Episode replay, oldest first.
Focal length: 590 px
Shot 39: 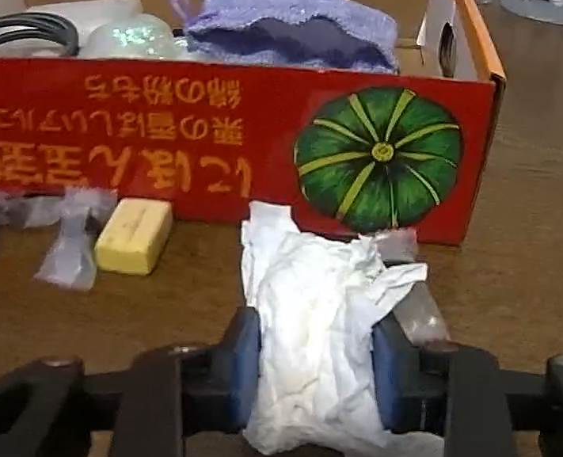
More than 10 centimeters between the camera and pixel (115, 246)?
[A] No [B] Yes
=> B
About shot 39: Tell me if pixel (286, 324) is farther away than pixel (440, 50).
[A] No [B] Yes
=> A
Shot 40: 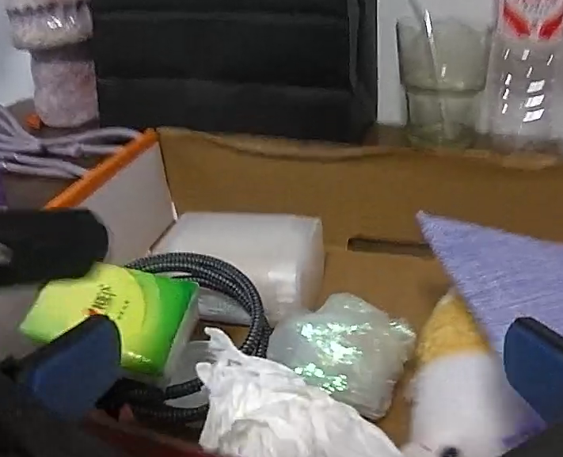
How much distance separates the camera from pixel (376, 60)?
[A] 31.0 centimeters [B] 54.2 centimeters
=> B
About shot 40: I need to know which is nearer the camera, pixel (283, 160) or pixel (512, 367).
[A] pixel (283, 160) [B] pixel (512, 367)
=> B
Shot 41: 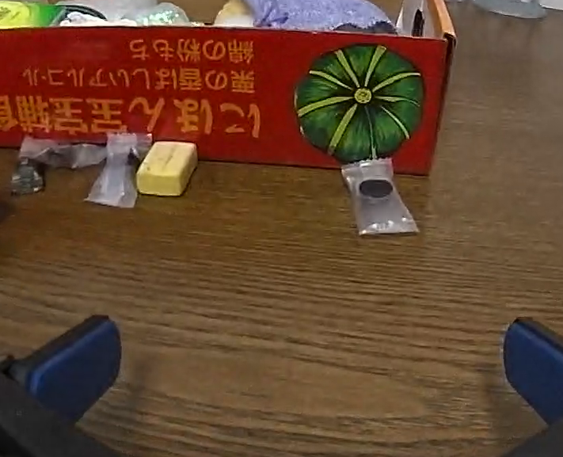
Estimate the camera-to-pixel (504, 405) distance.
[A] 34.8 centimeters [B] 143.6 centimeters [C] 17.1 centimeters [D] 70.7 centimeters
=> C
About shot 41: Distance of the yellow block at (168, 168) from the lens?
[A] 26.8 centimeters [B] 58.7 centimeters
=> A
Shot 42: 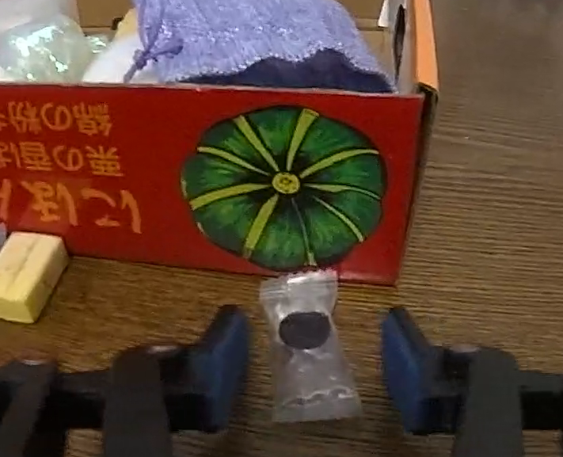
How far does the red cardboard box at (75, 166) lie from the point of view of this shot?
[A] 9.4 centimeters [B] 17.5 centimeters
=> B
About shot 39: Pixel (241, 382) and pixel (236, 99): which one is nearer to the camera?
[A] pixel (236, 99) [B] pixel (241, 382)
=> B
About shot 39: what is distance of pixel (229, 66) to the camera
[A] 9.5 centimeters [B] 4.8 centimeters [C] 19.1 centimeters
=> C
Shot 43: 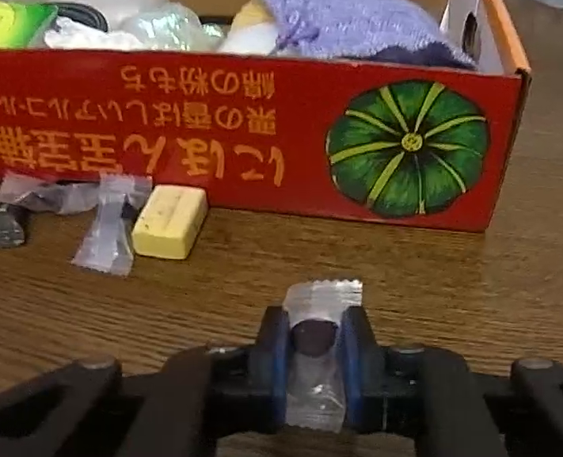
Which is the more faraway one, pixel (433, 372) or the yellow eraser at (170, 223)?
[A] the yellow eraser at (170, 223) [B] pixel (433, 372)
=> A
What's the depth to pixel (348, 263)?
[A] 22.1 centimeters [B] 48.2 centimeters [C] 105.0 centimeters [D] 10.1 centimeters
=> A
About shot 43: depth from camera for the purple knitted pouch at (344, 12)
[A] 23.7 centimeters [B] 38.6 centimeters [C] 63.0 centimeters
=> A
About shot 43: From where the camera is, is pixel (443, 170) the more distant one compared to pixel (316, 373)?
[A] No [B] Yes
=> B
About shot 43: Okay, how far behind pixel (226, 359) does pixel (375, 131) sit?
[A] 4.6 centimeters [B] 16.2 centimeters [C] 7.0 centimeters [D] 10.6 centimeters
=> D
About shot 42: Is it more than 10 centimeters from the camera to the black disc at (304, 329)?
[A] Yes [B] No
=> A
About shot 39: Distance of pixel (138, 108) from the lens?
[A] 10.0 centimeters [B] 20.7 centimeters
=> B
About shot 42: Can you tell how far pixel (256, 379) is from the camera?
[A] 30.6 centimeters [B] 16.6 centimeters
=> B
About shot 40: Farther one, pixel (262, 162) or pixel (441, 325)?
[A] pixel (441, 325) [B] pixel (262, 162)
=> B
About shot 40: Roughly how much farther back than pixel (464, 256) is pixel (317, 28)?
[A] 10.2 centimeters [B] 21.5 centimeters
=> B
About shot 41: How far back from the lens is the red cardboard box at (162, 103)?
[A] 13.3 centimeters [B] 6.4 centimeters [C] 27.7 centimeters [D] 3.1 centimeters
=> C
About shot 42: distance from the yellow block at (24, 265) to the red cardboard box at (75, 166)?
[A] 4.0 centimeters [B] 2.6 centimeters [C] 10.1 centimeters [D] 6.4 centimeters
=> A
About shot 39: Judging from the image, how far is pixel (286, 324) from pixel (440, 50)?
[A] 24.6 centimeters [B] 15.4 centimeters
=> A
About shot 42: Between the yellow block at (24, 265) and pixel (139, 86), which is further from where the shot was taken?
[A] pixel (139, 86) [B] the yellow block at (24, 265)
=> B
